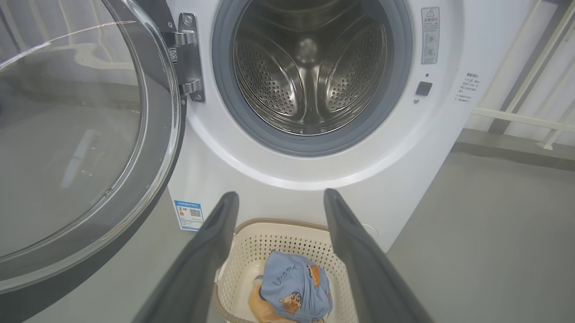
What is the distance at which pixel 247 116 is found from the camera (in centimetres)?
43.2

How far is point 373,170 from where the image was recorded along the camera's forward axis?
46.9 cm

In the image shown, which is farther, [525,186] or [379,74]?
[525,186]

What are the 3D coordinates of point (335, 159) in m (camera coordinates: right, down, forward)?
(0.100, -0.027, 0.476)

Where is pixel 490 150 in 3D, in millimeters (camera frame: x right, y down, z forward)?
(1154, -124, 1241)

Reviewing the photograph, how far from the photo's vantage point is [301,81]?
70.6 centimetres

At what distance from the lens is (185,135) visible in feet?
1.44

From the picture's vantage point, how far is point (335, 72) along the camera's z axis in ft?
2.21

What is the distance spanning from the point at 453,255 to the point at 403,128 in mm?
501

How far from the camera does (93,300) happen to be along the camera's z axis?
0.46m

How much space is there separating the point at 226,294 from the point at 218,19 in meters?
0.50

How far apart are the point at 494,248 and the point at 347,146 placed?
67.7 cm

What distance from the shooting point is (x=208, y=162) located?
1.551ft

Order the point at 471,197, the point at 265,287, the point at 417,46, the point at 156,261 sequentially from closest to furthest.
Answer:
the point at 417,46
the point at 265,287
the point at 156,261
the point at 471,197

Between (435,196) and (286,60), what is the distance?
789 millimetres

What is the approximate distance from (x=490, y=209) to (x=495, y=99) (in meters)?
0.83

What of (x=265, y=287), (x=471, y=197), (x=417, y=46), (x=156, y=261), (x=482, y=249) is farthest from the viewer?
(x=471, y=197)

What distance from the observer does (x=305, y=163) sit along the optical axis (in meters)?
0.49

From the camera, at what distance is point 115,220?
0.751ft

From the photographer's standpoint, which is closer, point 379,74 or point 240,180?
point 379,74

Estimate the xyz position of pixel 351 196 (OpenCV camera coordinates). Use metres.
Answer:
(0.141, 0.055, 0.503)

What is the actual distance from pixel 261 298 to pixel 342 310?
17.6cm

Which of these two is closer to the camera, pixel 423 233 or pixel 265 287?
pixel 265 287
